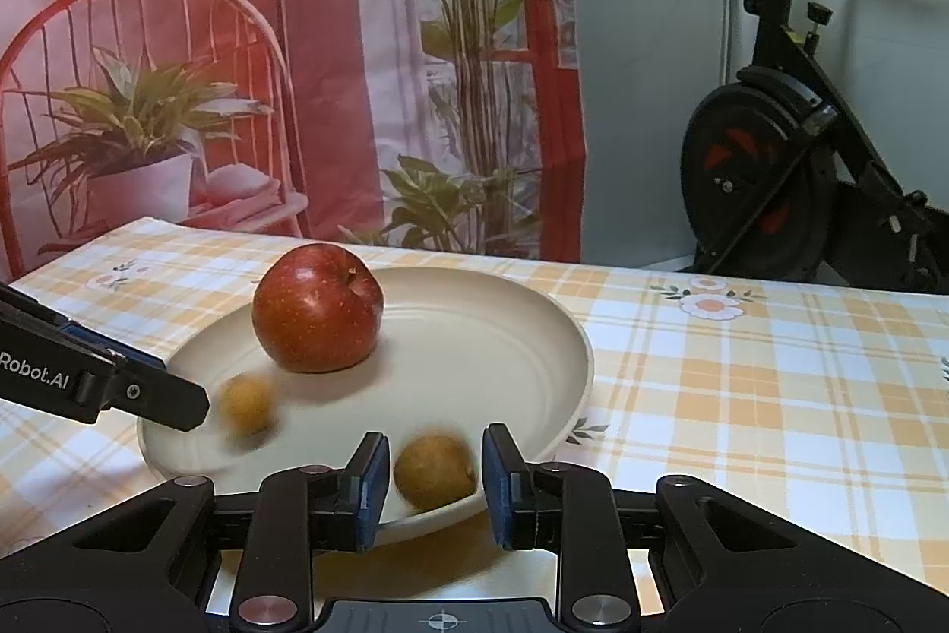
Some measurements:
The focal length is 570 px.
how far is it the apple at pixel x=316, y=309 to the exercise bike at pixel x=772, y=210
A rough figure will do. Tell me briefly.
Close to 1135mm.
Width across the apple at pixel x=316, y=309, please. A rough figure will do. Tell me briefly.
Around 62mm, I'd say.
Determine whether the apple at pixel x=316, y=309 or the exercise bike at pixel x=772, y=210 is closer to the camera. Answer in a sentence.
The nearer one is the apple.
